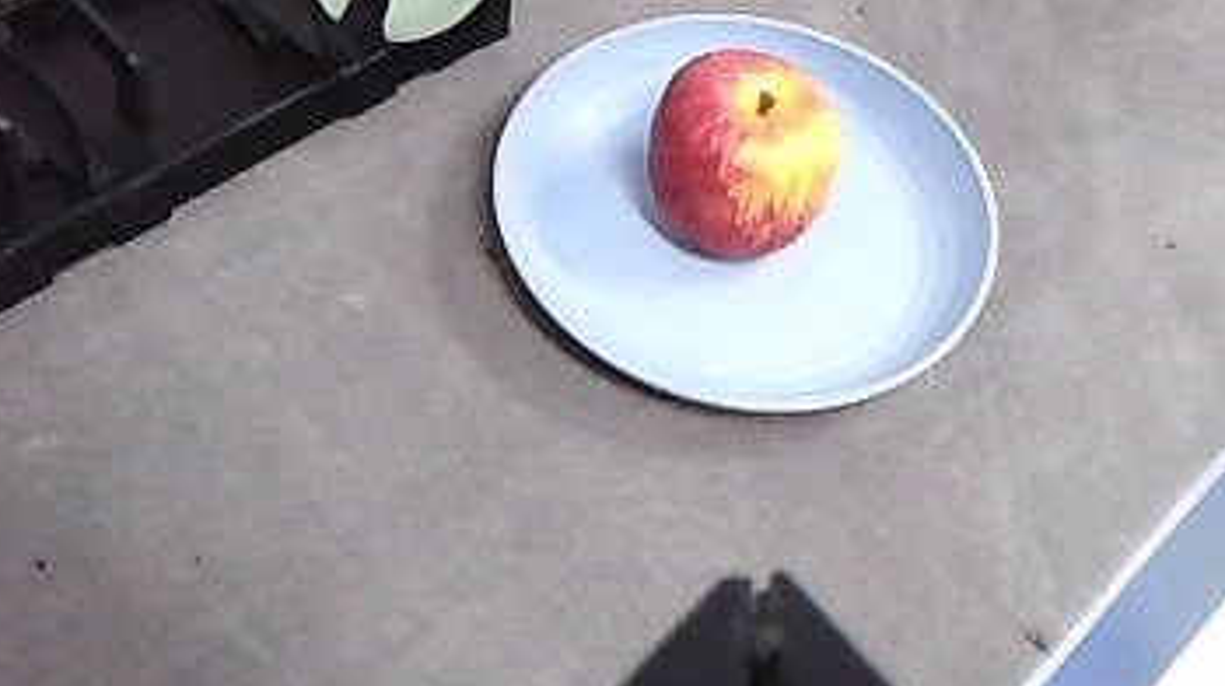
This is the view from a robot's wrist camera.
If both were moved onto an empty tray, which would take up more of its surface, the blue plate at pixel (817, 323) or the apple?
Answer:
the blue plate
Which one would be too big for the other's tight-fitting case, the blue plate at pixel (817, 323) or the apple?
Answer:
the blue plate
